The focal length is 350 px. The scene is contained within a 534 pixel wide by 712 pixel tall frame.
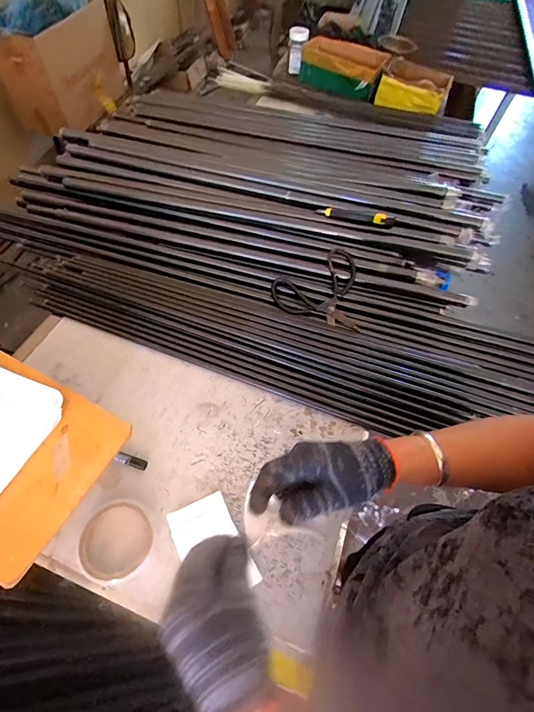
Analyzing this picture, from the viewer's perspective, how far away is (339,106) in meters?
1.09

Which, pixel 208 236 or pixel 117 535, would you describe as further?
pixel 208 236

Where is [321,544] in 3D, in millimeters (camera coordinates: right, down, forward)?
(76, 260, 486)

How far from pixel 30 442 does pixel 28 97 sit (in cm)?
166.3

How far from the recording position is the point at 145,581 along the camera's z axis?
1.469 ft

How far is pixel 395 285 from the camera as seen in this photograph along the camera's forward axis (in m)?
0.68

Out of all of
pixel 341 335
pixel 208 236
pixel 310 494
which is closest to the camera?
pixel 310 494

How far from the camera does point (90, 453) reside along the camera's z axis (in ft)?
1.38

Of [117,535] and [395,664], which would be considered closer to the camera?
[395,664]

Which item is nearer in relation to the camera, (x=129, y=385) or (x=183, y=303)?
(x=129, y=385)

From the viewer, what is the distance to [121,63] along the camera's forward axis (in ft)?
5.66

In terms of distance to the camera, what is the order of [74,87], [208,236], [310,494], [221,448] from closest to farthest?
[310,494] < [221,448] < [208,236] < [74,87]

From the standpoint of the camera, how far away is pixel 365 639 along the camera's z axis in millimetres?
316

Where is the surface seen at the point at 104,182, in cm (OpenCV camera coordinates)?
(-34.8, -37.1, 75.3)

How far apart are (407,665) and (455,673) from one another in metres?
0.05

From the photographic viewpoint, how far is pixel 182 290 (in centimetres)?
67.9

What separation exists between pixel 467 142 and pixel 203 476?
1.06m

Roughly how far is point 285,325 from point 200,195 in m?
0.34

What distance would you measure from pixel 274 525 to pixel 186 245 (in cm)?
56.9

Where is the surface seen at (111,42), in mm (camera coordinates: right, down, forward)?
(-709, -1428, 1602)

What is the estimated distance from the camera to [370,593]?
353 millimetres

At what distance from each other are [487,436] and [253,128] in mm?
917

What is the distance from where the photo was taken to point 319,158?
2.776 ft
